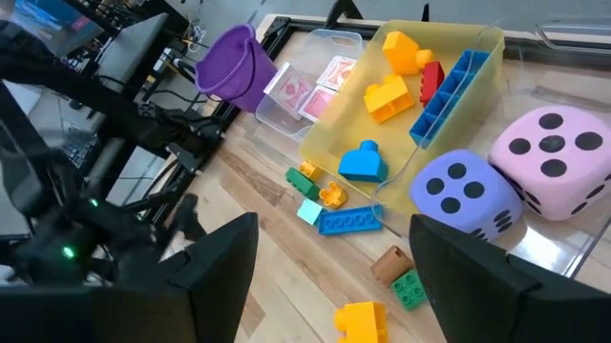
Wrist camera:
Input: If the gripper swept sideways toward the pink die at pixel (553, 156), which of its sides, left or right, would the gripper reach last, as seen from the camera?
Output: right
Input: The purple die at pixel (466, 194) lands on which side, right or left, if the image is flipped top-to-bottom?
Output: right
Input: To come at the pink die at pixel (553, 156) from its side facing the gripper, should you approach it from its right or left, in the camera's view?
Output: left
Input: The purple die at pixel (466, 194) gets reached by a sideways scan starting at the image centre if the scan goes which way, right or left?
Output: right
